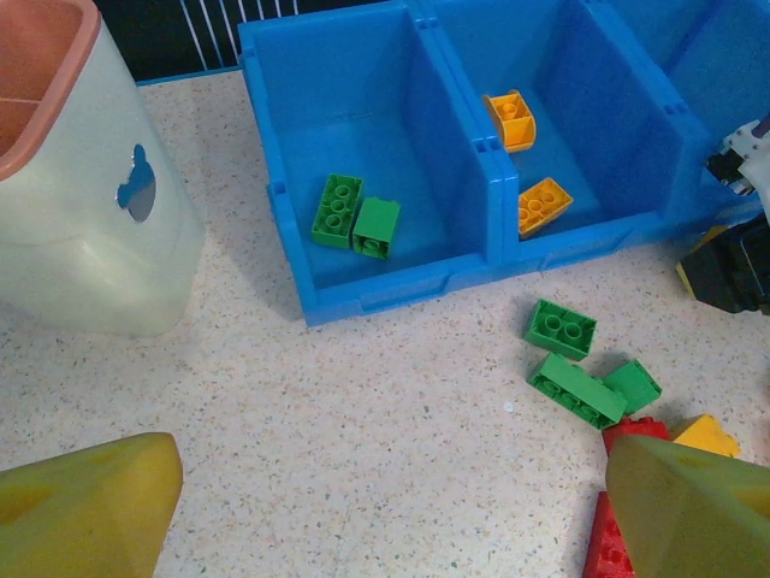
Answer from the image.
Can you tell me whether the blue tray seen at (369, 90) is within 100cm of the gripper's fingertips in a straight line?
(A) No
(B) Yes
(B) Yes
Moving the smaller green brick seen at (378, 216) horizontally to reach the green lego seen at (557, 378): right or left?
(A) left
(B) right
(B) right
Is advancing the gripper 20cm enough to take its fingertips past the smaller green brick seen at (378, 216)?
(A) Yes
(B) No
(B) No
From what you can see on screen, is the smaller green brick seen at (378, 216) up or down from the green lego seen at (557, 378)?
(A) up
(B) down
(A) up
